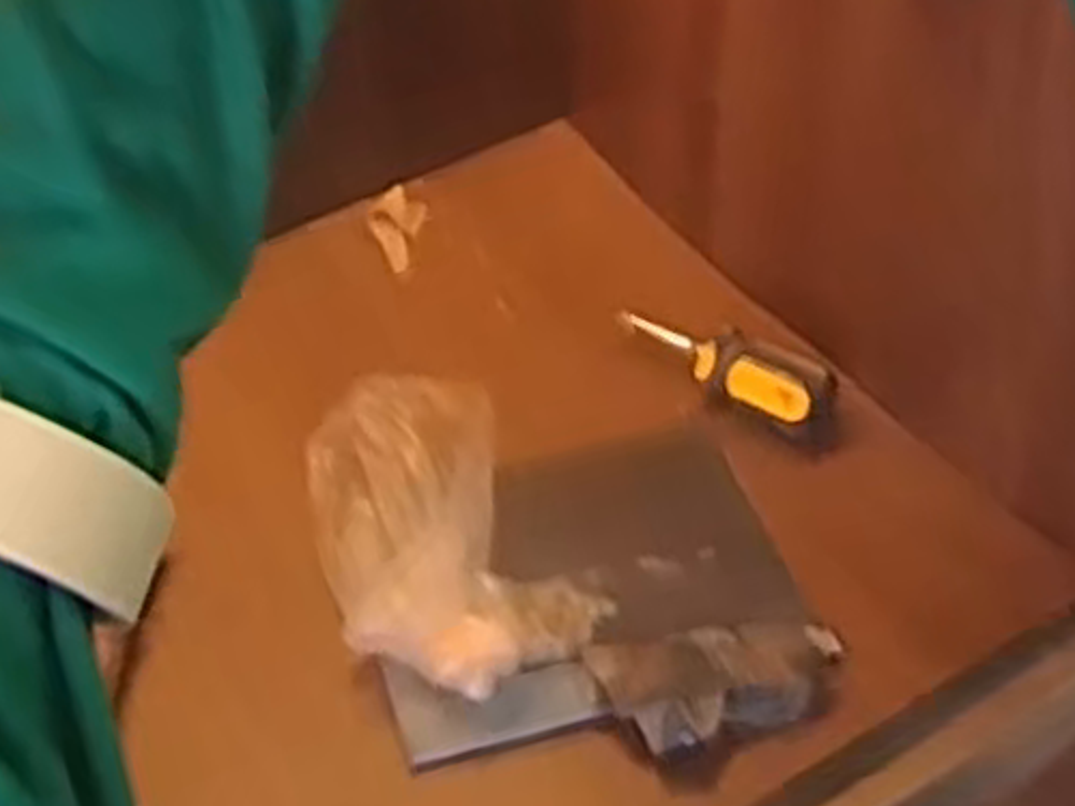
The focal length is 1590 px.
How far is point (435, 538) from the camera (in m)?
0.516
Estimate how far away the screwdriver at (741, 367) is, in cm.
58.6
